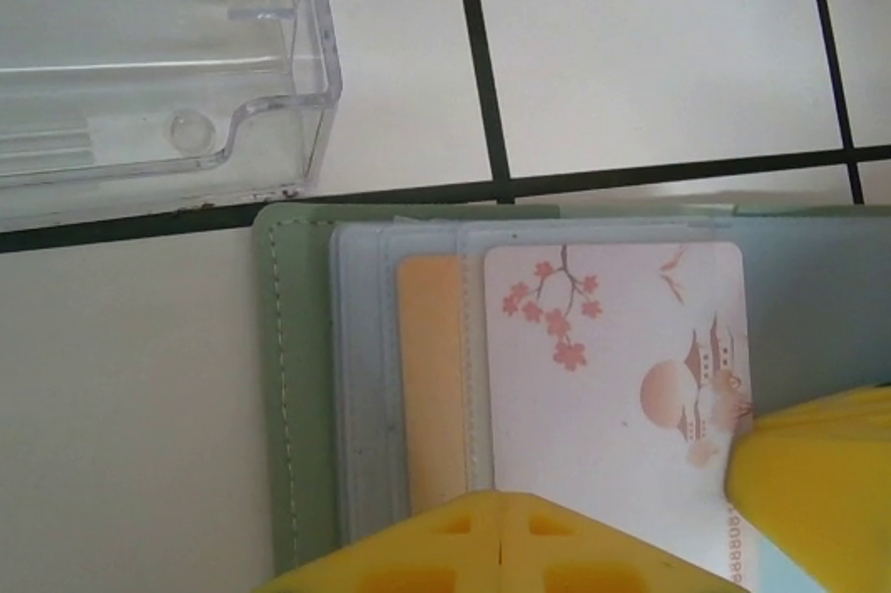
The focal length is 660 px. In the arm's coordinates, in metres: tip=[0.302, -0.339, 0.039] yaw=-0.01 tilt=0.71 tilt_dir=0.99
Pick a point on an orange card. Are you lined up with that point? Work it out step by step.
Orange card: at (430, 385)
Spot straight below the gripper: (454, 502)
Offset right in the image: about -0.004 m
Offset up in the image: about 0.020 m
Image right, in the arm's axes = (cos(yaw), sin(yaw)) = (cos(-0.01), sin(-0.01)) = (1.000, -0.010)
Image up, in the arm's axes = (-sin(yaw), cos(yaw)) = (0.010, 1.000)
Move = offset right * image right + offset up * image up = -0.004 * (1.000, -0.010) + 0.020 * (0.010, 1.000) = (-0.004, 0.020) m
Target = tip + move = (0.302, -0.339) + (-0.004, 0.020) = (0.298, -0.319) m
Length of the move = sqrt((-0.004)^2 + 0.020^2) = 0.02040 m
Lined up (within 0.02 m)? 0.02040 >= 0.02, so no
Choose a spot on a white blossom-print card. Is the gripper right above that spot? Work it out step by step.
White blossom-print card: at (612, 366)
Spot straight below the gripper: (454, 502)
Offset right in the image: about 0.031 m
Offset up in the image: about 0.022 m
Image right, in the arm's axes = (cos(yaw), sin(yaw)) = (cos(-0.01), sin(-0.01)) = (1.000, -0.010)
Image up, in the arm's axes = (-sin(yaw), cos(yaw)) = (0.010, 1.000)
Move = offset right * image right + offset up * image up = 0.031 * (1.000, -0.010) + 0.022 * (0.010, 1.000) = (0.031, 0.022) m
Target = tip + move = (0.302, -0.339) + (0.031, 0.022) = (0.333, -0.317) m
Length of the move = sqrt(0.031^2 + 0.022^2) = 0.038 m
Lined up (within 0.02 m)? 0.038 >= 0.02, so no
